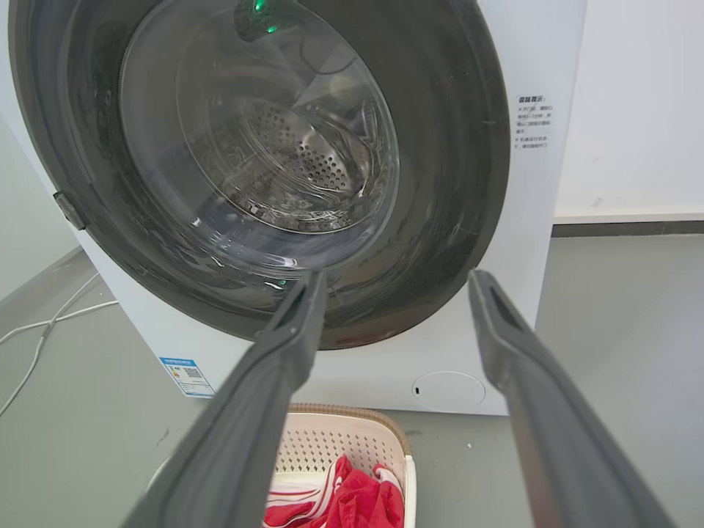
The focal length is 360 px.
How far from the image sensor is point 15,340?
1.082 metres

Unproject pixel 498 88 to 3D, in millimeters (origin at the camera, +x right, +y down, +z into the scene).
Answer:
(111, -135, 266)

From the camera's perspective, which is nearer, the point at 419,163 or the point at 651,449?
the point at 419,163

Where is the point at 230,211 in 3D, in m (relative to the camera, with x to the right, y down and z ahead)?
(-0.160, -0.070, 0.497)

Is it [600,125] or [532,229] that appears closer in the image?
[532,229]

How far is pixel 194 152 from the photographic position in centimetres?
45.8

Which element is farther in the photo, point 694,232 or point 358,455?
point 694,232

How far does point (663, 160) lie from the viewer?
84.0cm

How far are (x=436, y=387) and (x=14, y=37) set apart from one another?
0.654m

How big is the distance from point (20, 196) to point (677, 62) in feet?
6.050

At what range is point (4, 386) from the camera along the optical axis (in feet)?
3.065

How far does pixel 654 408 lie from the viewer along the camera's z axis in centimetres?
56.6

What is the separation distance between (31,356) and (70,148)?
0.885 metres

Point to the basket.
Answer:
(342, 441)

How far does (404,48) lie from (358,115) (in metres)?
0.109

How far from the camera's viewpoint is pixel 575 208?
0.969 metres

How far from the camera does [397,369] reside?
1.868ft

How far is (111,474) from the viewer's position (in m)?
0.681
